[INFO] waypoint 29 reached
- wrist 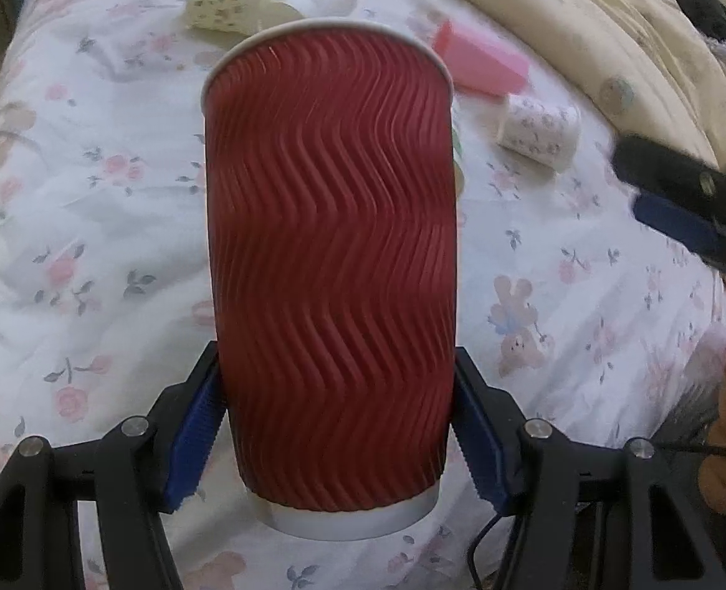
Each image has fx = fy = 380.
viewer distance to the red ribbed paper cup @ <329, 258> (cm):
8.0
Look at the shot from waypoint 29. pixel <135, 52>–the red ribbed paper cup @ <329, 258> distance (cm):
32.1
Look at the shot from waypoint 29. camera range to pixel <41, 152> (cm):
19.1
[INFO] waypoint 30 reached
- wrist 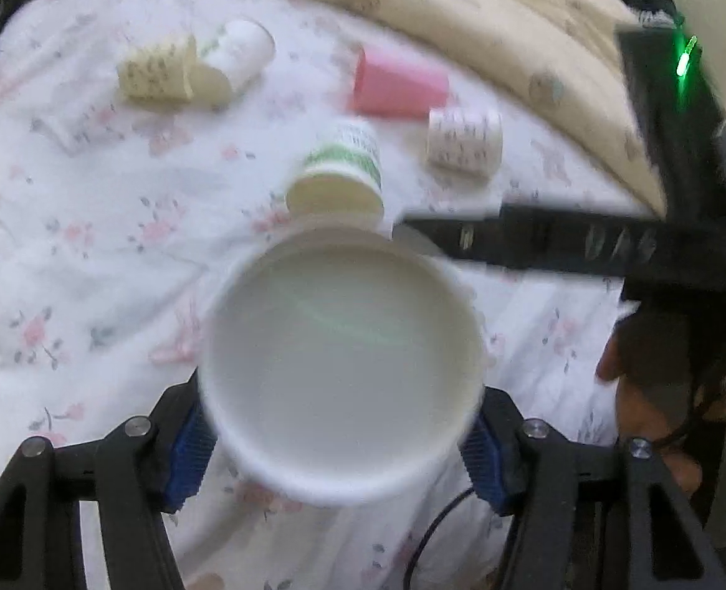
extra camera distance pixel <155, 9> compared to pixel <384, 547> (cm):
15.5
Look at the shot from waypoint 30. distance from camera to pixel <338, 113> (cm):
36.7
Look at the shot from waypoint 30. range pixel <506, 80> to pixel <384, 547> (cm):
52.4
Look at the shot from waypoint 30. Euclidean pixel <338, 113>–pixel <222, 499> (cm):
36.1
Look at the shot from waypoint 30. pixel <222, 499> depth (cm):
19.7
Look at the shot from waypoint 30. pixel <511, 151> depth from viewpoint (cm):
39.5
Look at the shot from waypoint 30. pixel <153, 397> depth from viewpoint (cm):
21.0
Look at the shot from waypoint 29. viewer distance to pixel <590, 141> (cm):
37.1
